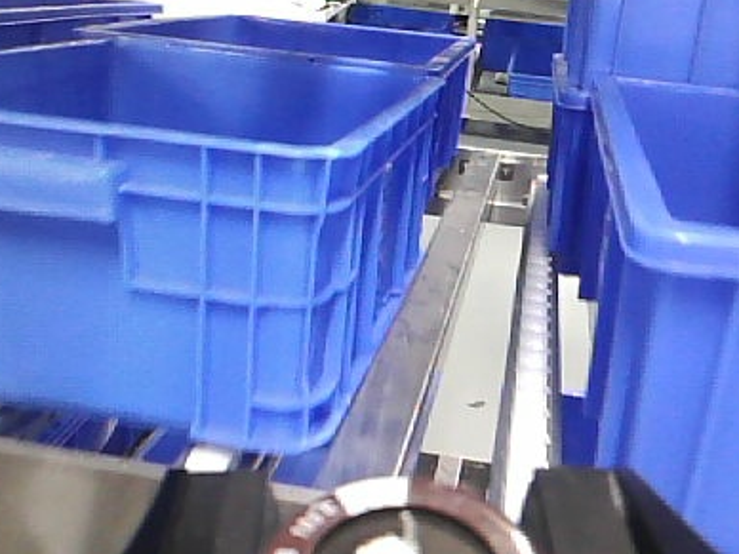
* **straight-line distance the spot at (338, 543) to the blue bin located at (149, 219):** 0.376 metres
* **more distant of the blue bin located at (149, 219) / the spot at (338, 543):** the blue bin located at (149, 219)
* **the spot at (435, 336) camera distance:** 0.618 metres
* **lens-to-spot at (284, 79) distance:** 0.817 metres
